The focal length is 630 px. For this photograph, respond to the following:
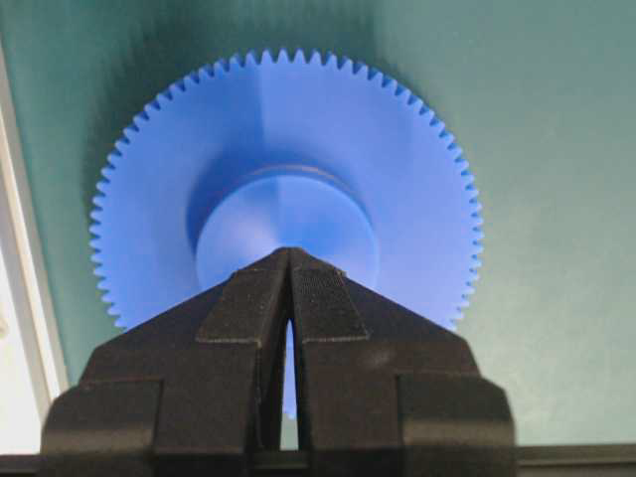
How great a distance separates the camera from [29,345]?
199 millimetres

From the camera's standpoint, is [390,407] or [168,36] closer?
[390,407]

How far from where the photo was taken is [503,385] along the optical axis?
0.234 m

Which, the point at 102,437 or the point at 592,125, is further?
the point at 592,125

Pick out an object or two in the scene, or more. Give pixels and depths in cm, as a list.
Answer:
- small gear (284, 200): 18.6 cm

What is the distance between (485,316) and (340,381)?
0.484ft

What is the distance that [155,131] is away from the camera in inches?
7.36

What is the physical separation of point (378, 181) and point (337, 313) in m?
0.089

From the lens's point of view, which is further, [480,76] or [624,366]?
[624,366]

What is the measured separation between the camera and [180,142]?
18.8 cm

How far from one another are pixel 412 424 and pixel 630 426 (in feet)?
0.665

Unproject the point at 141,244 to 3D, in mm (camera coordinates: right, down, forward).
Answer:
(-51, 3, 198)

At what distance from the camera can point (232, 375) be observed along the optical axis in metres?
0.092

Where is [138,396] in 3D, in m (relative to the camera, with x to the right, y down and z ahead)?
(-0.023, 0.022, 0.087)

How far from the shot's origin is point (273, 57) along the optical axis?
193 mm

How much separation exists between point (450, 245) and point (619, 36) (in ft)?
0.271

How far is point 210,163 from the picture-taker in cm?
19.0

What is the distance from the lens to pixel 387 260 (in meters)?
0.201
